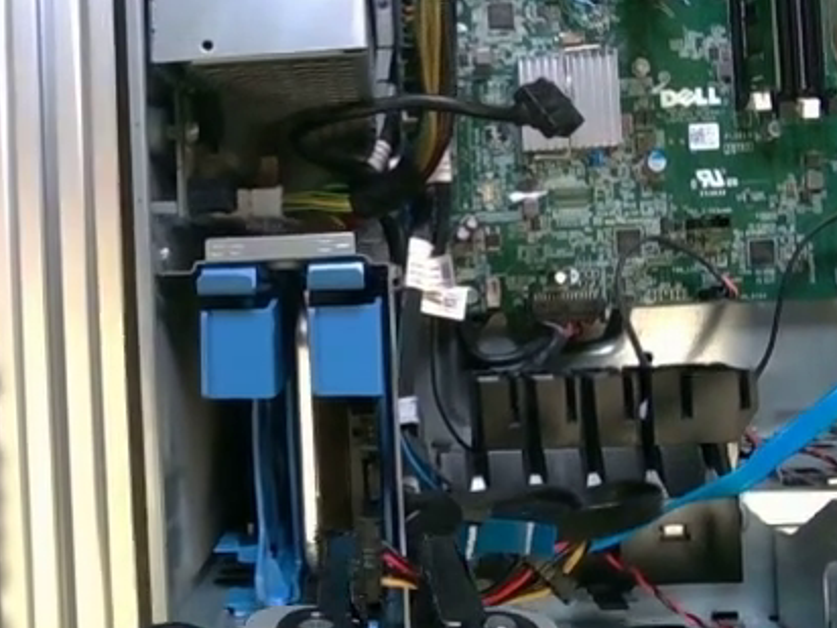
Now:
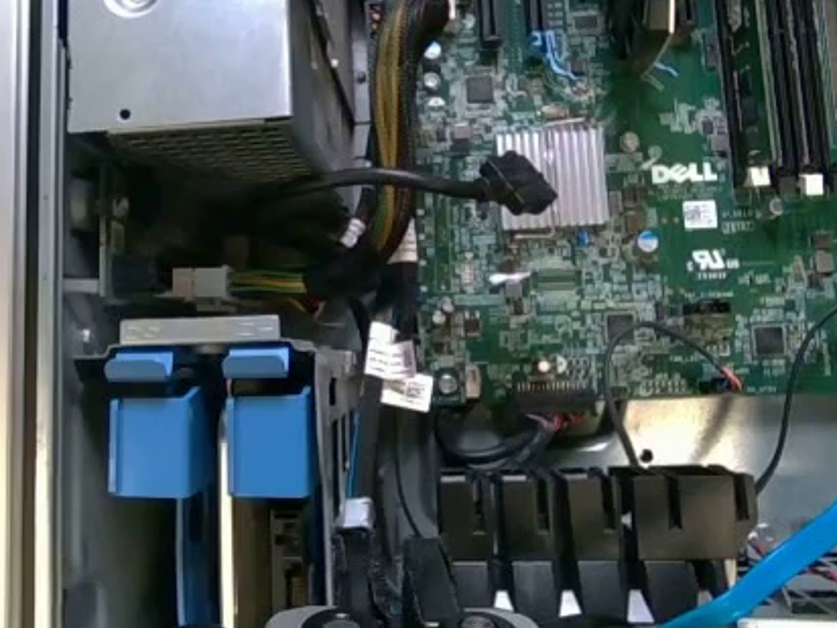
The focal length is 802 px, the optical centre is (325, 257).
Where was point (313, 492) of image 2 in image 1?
[386, 391]
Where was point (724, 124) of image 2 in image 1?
[729, 51]
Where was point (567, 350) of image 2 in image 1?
[580, 263]
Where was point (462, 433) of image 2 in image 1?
[481, 340]
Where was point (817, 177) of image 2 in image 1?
[814, 102]
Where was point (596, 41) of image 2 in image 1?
out of view
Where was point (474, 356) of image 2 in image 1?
[494, 269]
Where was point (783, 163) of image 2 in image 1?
[782, 88]
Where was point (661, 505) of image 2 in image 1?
[675, 397]
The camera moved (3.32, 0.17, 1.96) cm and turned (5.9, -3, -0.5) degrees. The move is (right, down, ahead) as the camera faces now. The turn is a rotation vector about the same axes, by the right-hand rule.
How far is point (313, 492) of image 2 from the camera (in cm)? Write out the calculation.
Same point in image 1: (386, 391)
Lens distortion: small
With the camera's turn undone = (386, 391) rotated by (-5.9, 3, 0.5) degrees = (429, 479)
Disparity in x = 429 - 313 = 116 px
Pixels from centre = 429 - 325 = 104 px
Depth = (focal length * move right - pixels from centre * move ahead) / disparity = (802 * 3.32 - 104 * 1.96) / 116 = (2662.64 - 203.84) / 116 = 2458.8 / 116 = 21.2 cm
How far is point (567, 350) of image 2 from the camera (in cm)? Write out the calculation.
Same point in image 1: (580, 263)
Lens distortion: small
With the camera's turn undone = (580, 263) rotated by (-5.9, 3, 0.5) degrees = (628, 349)
Disparity in x = 628 - 567 = 61 px
Pixels from centre = 628 - 325 = 303 px
Depth = (focal length * move right - pixels from centre * move ahead) / disparity = (802 * 3.32 - 303 * 1.96) / 61 = (2662.64 - 593.88) / 61 = 2068.76 / 61 = 33.9 cm
